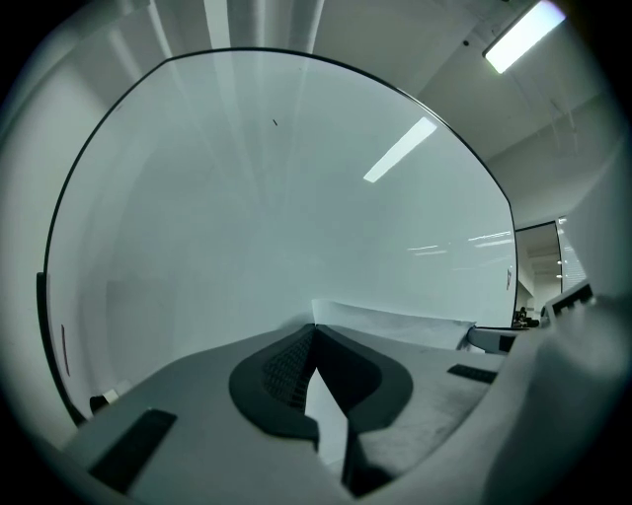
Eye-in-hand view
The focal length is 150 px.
1. Guess how far pixel (276, 206) is from the lens.
About 11.6 centimeters
2. Depth estimate for pixel (330, 237), please.
About 12.0 centimeters
3. Between pixel (286, 184) and pixel (353, 184), how far is it?
About 5.9 centimeters
4. the camera and pixel (353, 184) less than 20 centimeters apart? True or false?
True
